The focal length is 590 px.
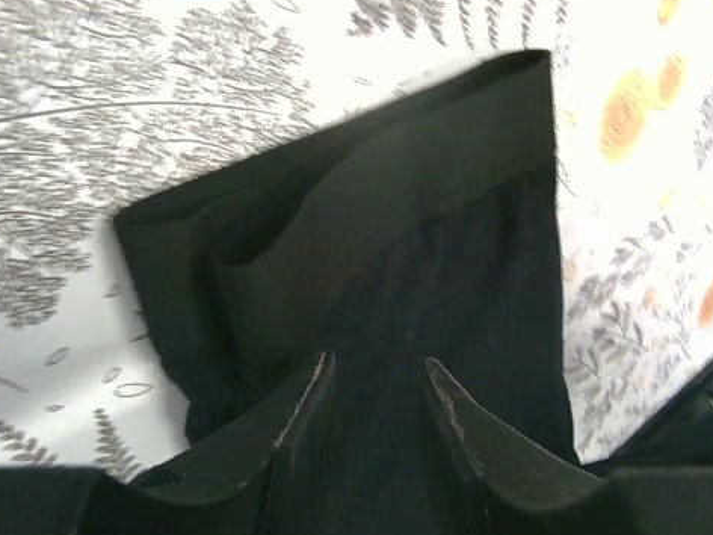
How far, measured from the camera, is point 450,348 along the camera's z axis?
0.789ft

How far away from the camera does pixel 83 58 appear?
13.8 cm

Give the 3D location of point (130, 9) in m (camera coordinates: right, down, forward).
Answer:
(-0.052, -0.059, 0.141)

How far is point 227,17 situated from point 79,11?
0.035 meters

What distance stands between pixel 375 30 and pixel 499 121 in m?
0.058

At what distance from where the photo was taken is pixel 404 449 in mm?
246

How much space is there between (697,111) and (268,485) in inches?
13.40

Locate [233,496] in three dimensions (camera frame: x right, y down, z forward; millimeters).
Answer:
(-13, 23, 60)

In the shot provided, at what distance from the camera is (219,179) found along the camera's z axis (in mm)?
164

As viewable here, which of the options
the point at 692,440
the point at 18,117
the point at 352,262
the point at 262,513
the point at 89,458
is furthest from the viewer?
the point at 692,440

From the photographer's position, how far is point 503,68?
215mm

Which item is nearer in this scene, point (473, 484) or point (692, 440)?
point (473, 484)

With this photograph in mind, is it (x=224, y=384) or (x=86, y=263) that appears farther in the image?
(x=224, y=384)

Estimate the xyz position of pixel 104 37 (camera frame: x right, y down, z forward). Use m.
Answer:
(-0.057, -0.053, 0.140)

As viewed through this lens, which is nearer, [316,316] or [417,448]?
[316,316]

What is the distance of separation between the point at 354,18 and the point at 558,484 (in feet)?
0.486

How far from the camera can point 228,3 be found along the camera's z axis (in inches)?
6.06

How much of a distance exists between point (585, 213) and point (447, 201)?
0.106 meters

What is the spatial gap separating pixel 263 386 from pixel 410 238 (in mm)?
72

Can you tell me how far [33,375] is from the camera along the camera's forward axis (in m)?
0.151

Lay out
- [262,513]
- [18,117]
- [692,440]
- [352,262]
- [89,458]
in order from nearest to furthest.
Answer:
[262,513] → [18,117] → [89,458] → [352,262] → [692,440]

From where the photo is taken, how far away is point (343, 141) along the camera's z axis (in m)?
0.183

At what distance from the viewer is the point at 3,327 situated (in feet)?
0.470
